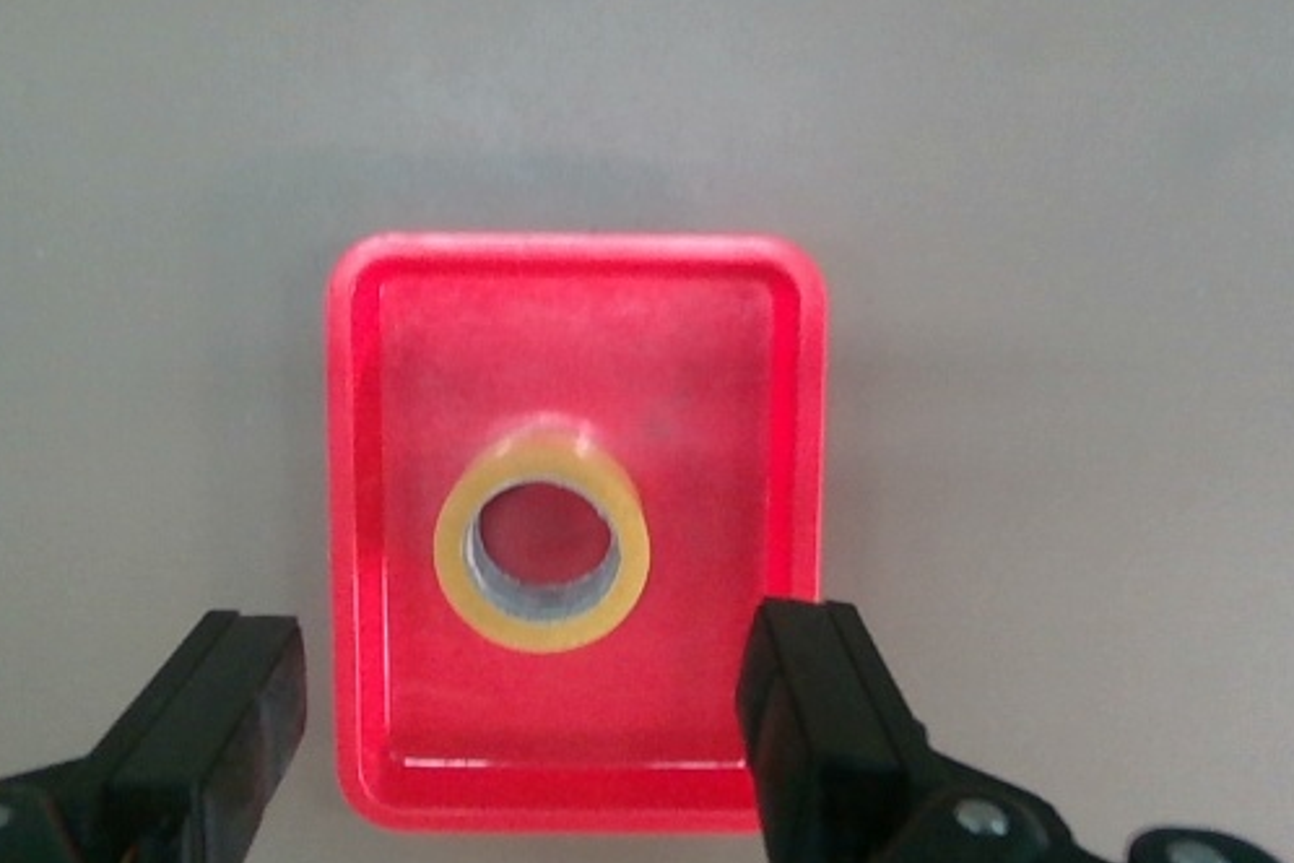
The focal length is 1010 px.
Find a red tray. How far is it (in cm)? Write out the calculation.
Location: (653, 349)
Endpoints: (570, 827), (577, 237)
Span in pixels = √((577 − 570)² + (827 − 237)²) = 590 px
Physical span ≈ 33.0 cm
Depth = focal length × physical span / span in pixels = 1010 × 33.0 / 590 = 56.5 cm
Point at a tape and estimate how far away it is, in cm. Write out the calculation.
Location: (531, 617)
Endpoints: (541, 430), (541, 651)
Span in pixels = 651 − 430 = 221 px
Physical span ≈ 11.7 cm
Depth = focal length × physical span / span in pixels = 1010 × 11.7 / 221 = 53.5 cm
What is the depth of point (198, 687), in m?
0.170
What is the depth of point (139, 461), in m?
0.573
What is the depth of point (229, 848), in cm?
15.3
